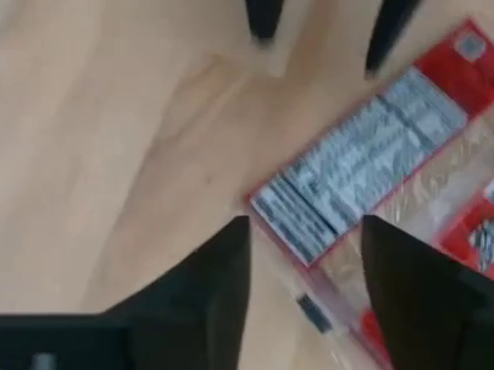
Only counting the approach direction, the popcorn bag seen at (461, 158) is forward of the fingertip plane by 9.2 centimetres.
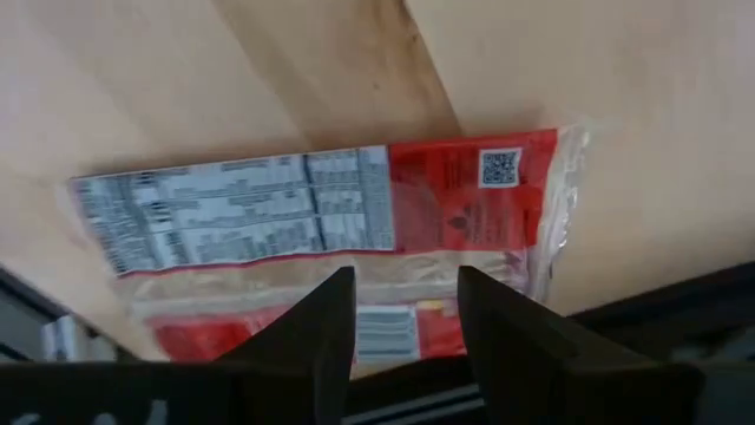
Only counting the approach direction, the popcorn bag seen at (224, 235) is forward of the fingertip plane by 2.5 centimetres.
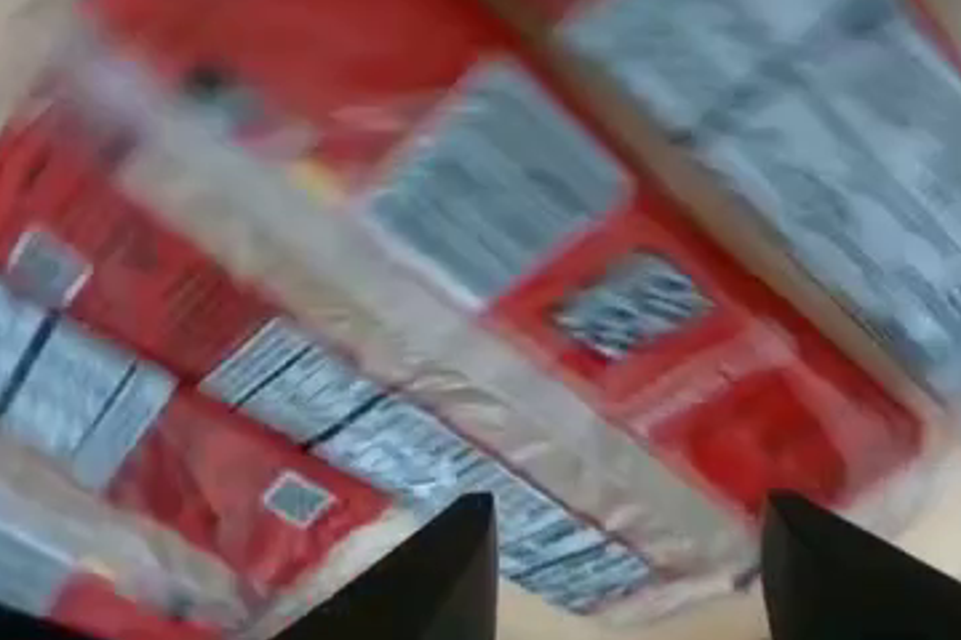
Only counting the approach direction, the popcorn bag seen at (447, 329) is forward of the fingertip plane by 5.5 centimetres.
